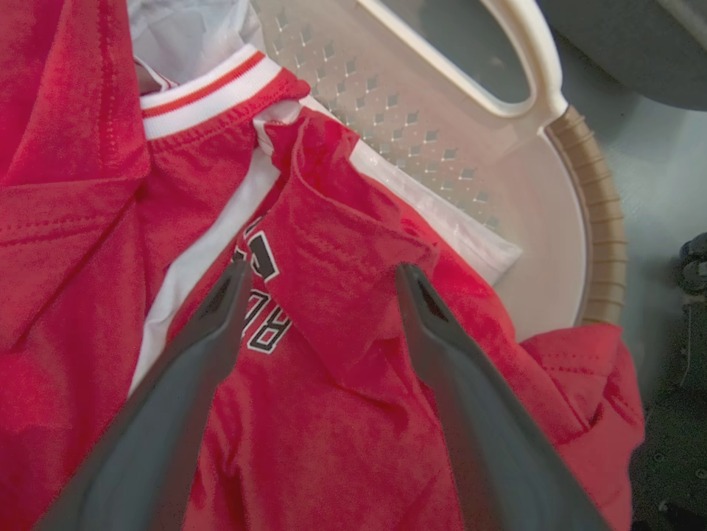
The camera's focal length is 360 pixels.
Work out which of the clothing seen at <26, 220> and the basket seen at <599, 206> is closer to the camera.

the clothing

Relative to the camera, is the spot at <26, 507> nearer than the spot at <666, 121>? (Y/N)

Y

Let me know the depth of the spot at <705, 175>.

40.8 centimeters

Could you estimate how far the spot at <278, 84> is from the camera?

14.6 centimeters

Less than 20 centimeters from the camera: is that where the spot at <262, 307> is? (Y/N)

Y

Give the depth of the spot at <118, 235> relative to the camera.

12.9 centimeters

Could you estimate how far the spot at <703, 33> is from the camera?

22.8 centimeters

